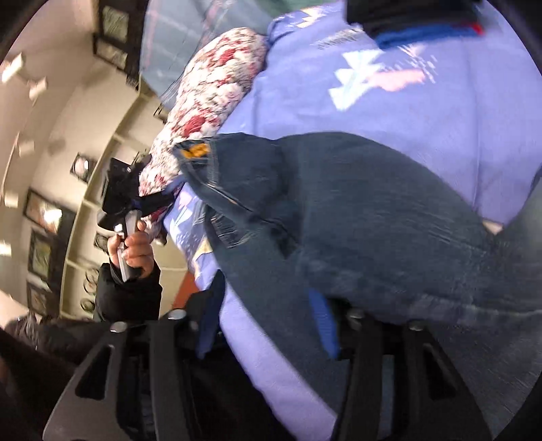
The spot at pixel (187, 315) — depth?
Roughly 3.1 in.

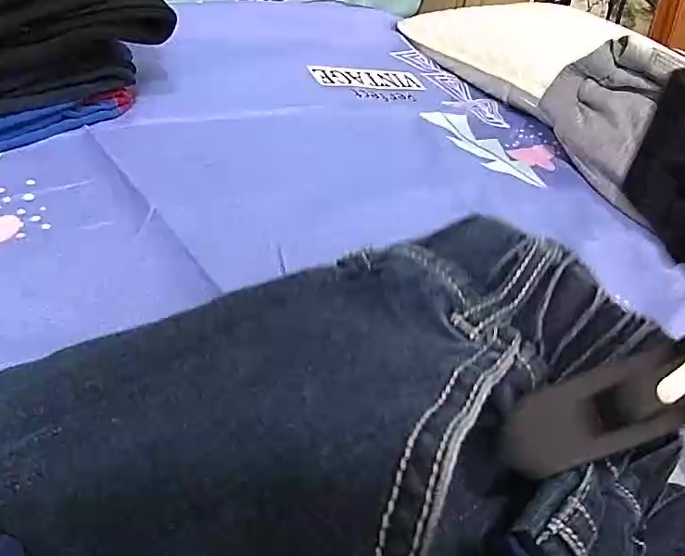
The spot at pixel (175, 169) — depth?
Roughly 15.2 in.

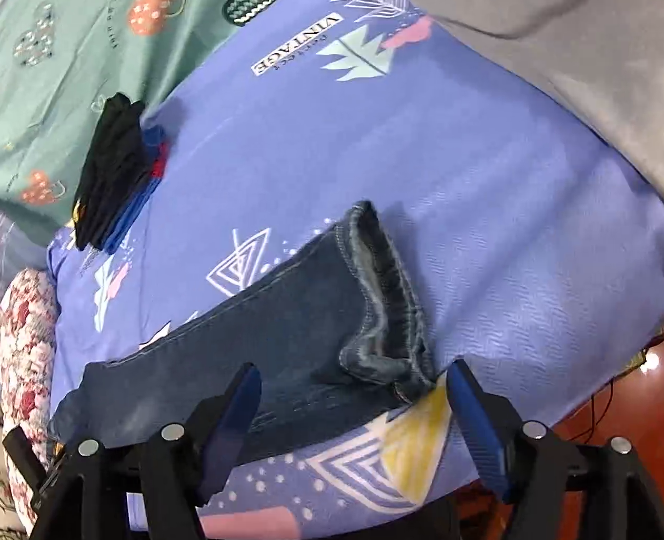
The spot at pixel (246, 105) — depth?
Roughly 17.2 in.

